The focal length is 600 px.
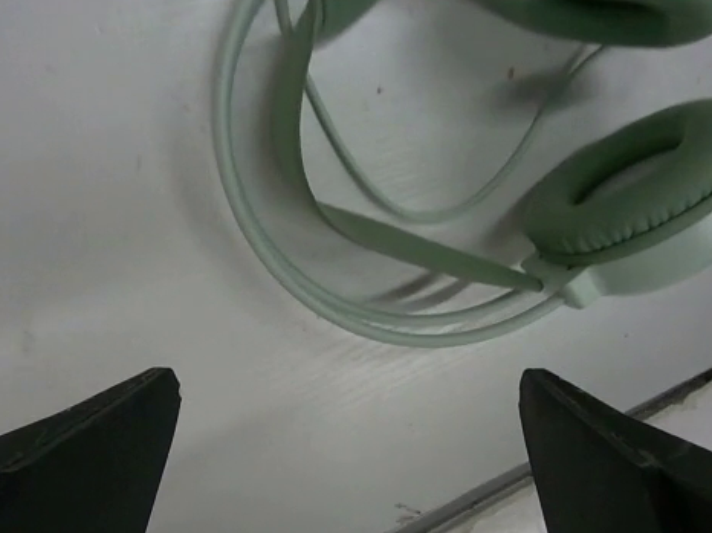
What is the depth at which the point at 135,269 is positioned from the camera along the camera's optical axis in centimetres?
25.5

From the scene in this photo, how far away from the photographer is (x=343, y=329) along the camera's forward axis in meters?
0.287

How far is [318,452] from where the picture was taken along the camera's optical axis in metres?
0.290

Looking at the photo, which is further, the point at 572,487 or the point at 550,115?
the point at 550,115

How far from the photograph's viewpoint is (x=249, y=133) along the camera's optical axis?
26.4cm

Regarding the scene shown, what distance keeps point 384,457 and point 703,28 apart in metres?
0.241

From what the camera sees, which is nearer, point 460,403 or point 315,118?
point 315,118

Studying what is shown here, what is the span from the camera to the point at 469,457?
317 mm

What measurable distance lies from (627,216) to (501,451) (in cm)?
15.7

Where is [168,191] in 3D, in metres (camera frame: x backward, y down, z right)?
(-0.256, -0.031, -0.078)

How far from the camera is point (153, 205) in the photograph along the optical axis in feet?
0.836

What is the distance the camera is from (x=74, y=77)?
24.1 centimetres

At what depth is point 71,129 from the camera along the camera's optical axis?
242 millimetres

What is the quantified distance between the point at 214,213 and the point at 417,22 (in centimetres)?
12.8

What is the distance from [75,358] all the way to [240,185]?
0.329ft

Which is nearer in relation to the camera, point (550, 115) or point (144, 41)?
point (144, 41)

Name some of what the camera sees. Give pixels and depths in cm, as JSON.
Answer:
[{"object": "headband", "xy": [277, 231], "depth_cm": 27.2}]

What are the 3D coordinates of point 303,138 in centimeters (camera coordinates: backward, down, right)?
(-27.1, -5.6, -2.3)
